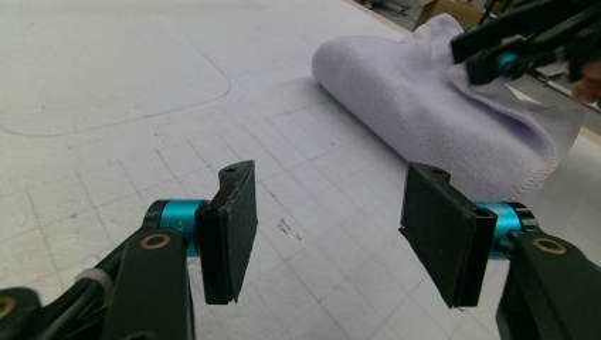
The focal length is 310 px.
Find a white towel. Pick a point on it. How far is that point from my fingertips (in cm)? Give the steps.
Where the fingertips would meet: pixel (326, 190), depth ≈ 11.4 cm
White towel: pixel (458, 126), depth ≈ 19.6 cm
Ahead = object depth − fingertip depth = 19.6 − 11.4 = 8.2 cm
Right of the fingertips ≈ 9.1 cm
Down from the fingertips ≈ -3.5 cm
Straight-line distance = √(ahead² + right² + down²) = √(8.2² + 9.1² + (-3.5)²) = 12.7 cm
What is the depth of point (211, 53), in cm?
27.4
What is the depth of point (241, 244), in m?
0.09
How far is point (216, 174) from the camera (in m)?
0.17
